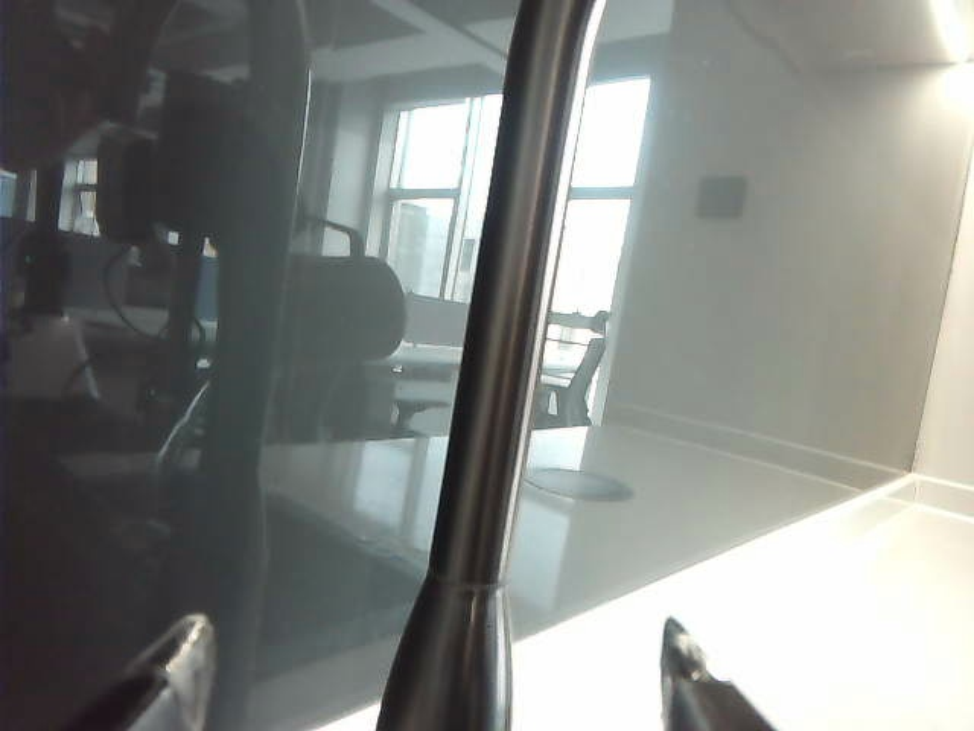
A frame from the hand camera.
Towing the round dark insert near (569, 483) and the pipe near (451, 669) away from the lens together, is the pipe near (451, 669) the trailing one?
=> Yes.
With two side-by-side cameras at this spot, which would have the bigger pixel offset between views: the pipe near (451, 669) or the round dark insert near (569, 483)?
=> The pipe.
Suppose the image is mirrored top-to-bottom; is the round dark insert near (569, 483) then positioned lower in it than the pipe near (451, 669)?
=> Yes.
